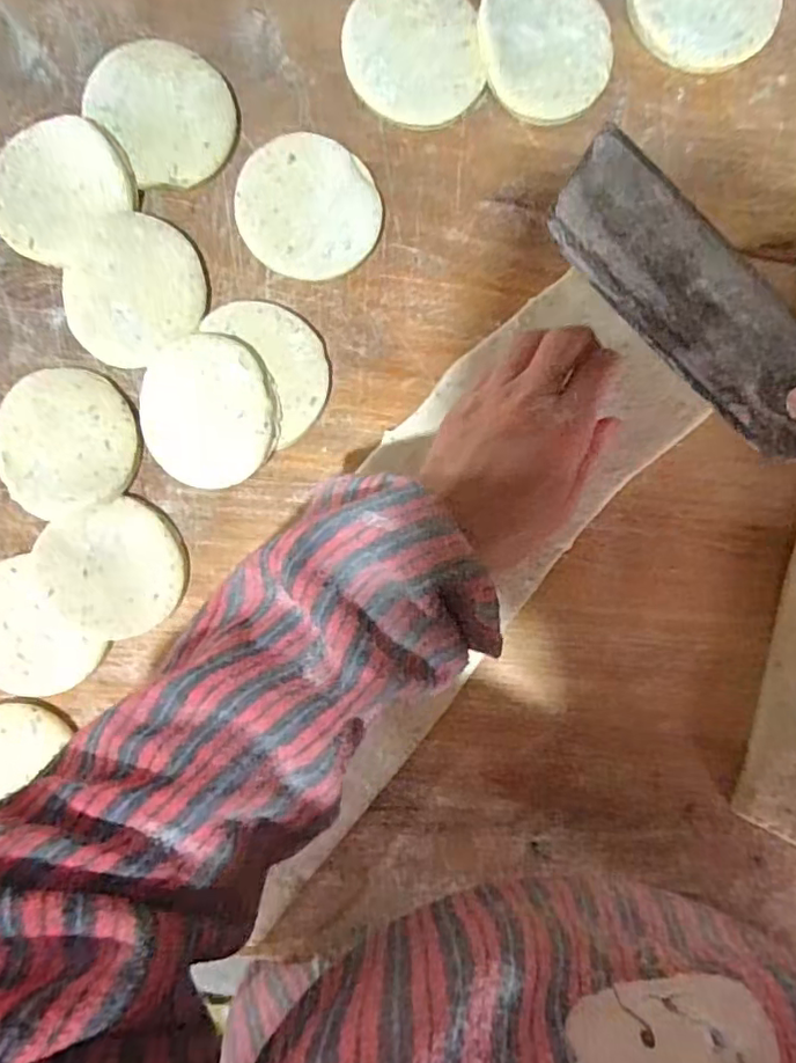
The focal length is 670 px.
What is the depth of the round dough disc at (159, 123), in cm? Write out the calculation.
Endpoints: (81, 113), (237, 113)
True span ≈ 8.3 cm
Span in the image = 237 - 81 = 156 px
Depth = focal length · true span / span in the image = 670 · 8.3 / 156 = 35.6 cm
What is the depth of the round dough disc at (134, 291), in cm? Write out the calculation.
Endpoints: (135, 212), (134, 370)
True span ≈ 8.5 cm
Span in the image = √((135 - 134)² + (370 - 212)²) = 158 px
Depth = focal length · true span / span in the image = 670 · 8.5 / 158 = 36.0 cm
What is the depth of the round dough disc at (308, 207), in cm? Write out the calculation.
Endpoints: (308, 132), (308, 281)
True span ≈ 8.1 cm
Span in the image = 281 - 132 = 149 px
Depth = focal length · true span / span in the image = 670 · 8.1 / 149 = 36.4 cm
